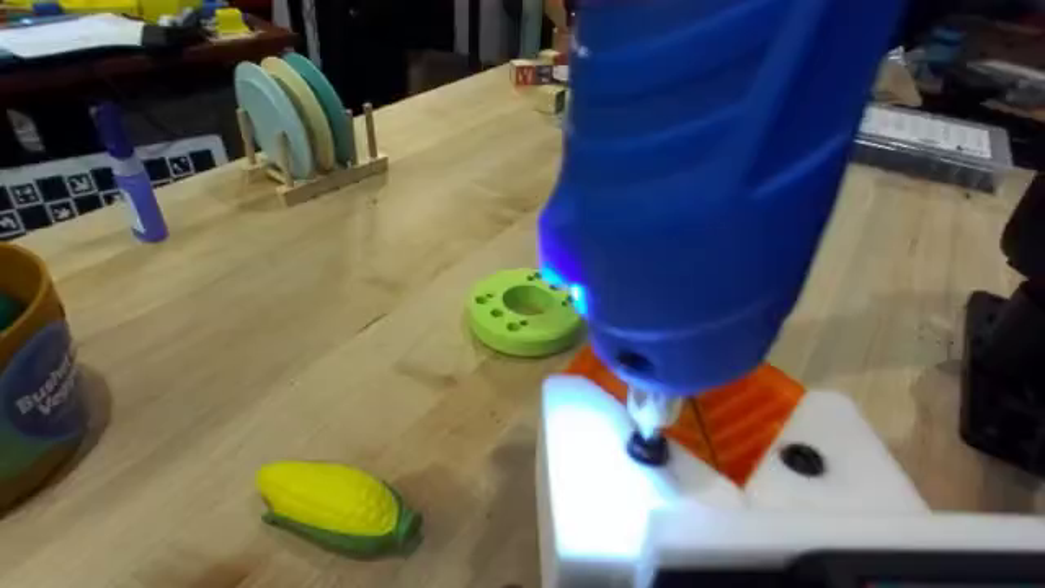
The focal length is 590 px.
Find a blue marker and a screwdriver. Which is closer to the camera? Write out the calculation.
Blue marker: pixel (133, 177), depth: about 49.5 cm
Screwdriver: pixel (717, 180), depth: about 10.2 cm
Comparison: 10.2 < 49.5
Closer: screwdriver
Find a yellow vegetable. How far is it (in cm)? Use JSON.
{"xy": [335, 500], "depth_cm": 29.5}
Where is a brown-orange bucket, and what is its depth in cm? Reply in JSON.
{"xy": [30, 400], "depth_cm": 29.2}
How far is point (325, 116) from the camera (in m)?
0.570
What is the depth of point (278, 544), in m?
0.304
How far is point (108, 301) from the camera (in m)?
0.453
